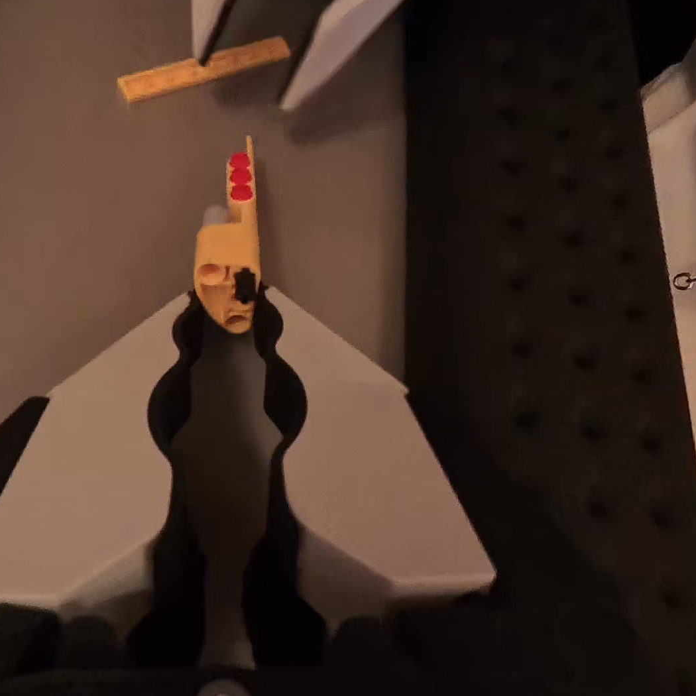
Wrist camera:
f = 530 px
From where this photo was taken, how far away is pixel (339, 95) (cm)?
19.6 centimetres

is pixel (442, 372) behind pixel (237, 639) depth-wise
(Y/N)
Y

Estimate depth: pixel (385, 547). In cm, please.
7.2 centimetres

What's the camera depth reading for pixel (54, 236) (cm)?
13.7 centimetres

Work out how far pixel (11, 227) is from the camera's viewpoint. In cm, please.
13.2 centimetres

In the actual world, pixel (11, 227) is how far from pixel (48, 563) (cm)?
10.9 centimetres

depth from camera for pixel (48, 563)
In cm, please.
6.1 centimetres

